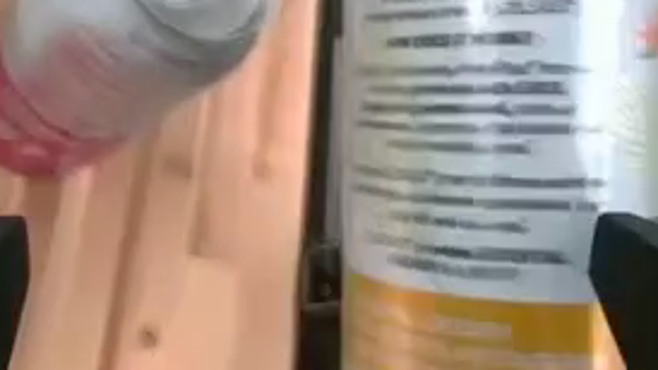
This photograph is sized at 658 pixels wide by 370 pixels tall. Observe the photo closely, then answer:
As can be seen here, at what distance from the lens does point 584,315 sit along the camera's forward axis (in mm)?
118

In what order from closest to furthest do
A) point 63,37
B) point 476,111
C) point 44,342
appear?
point 476,111 → point 63,37 → point 44,342

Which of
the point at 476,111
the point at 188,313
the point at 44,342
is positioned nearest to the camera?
the point at 476,111

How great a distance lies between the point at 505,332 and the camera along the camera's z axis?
120mm

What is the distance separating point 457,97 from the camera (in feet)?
0.386

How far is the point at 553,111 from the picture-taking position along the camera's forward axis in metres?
0.115

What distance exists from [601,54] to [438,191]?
0.101 feet

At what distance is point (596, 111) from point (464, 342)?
0.039m

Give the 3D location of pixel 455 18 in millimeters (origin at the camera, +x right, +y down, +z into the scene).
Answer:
(19, -25, 117)

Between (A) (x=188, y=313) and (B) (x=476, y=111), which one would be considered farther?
(A) (x=188, y=313)

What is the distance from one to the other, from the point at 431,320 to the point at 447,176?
22 mm

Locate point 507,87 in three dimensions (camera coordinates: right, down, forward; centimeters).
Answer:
(2.6, -1.4, 11.6)

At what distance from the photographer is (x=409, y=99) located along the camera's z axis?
0.122 metres

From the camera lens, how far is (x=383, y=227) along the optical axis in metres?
0.127

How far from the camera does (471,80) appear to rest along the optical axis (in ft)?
0.383

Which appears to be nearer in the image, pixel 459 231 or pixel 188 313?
pixel 459 231

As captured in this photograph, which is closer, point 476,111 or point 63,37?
point 476,111

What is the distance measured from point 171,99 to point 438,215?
114 millimetres

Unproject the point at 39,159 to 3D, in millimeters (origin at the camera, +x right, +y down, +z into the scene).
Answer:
(-101, -9, 263)

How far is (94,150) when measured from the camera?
9.88 inches

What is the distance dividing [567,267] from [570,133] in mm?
19

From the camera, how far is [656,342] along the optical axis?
0.327 ft

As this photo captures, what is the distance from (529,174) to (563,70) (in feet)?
0.051
